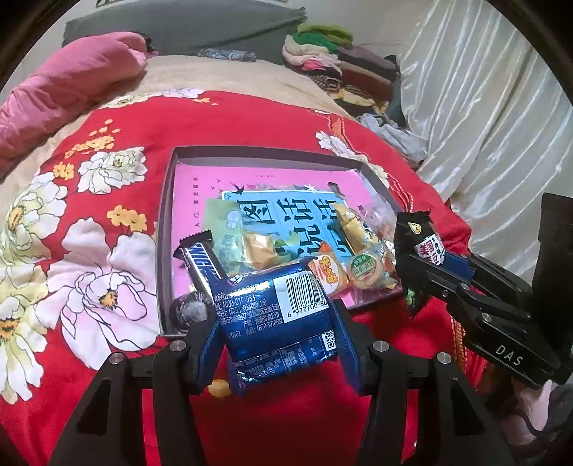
Q1. what depth is pixel (x=252, y=303) at
A rough figure will do.
A1. 10cm

Q2. Let me know the depth of pixel (x=196, y=220). A rough figure will do.
A2. 21cm

Q3. Pixel (x=403, y=278) — depth? A rough figure will do.
A3. 13cm

